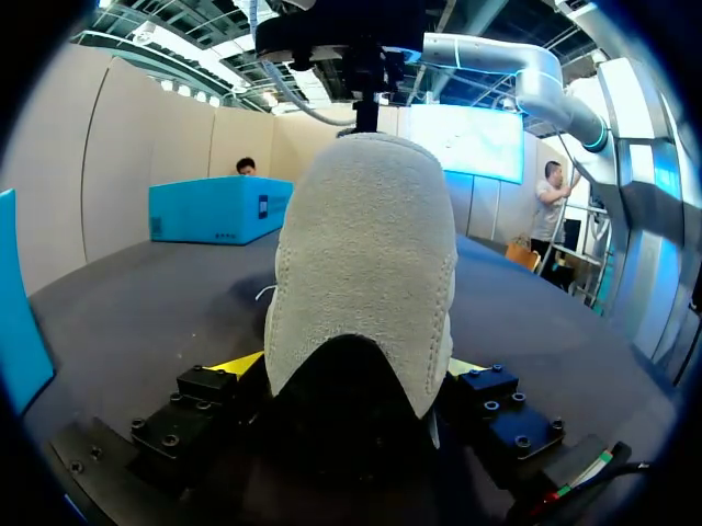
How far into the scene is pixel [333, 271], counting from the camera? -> Roughly 6.6 centimetres.
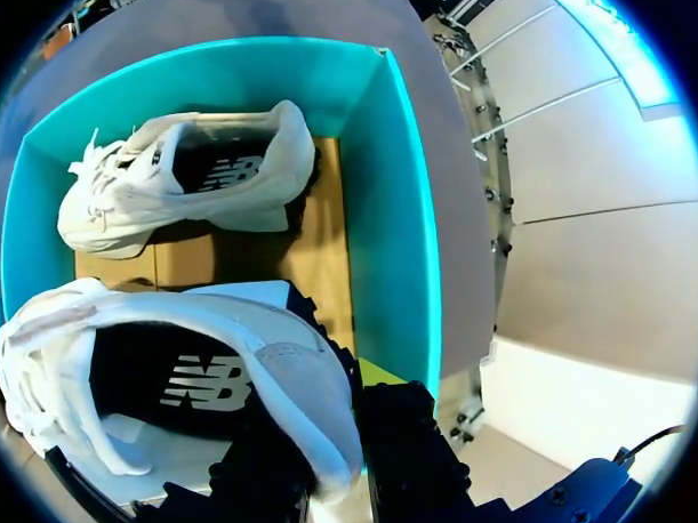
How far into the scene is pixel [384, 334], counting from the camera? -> Roughly 18.6 centimetres.
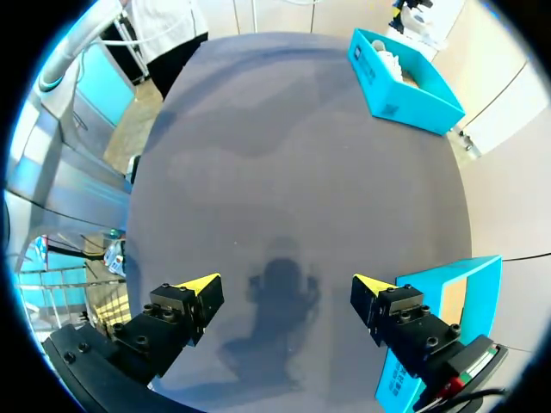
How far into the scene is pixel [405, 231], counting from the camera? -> Roughly 34.0 centimetres.
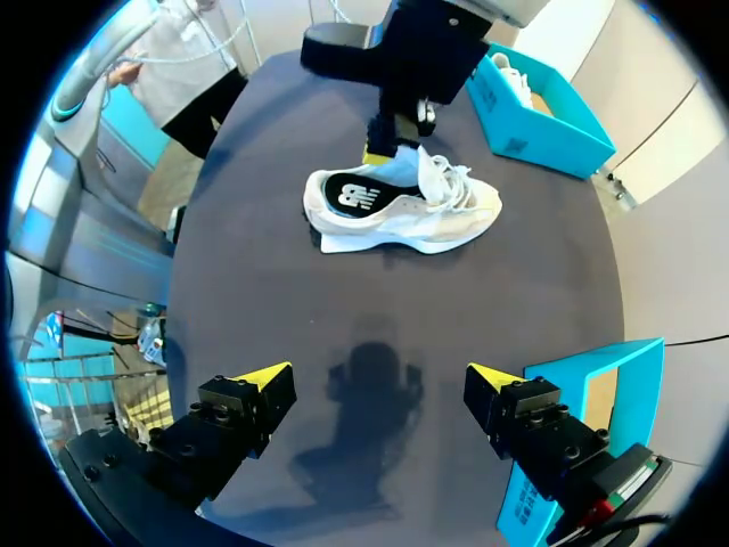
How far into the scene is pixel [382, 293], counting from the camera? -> Roughly 34.2 centimetres.
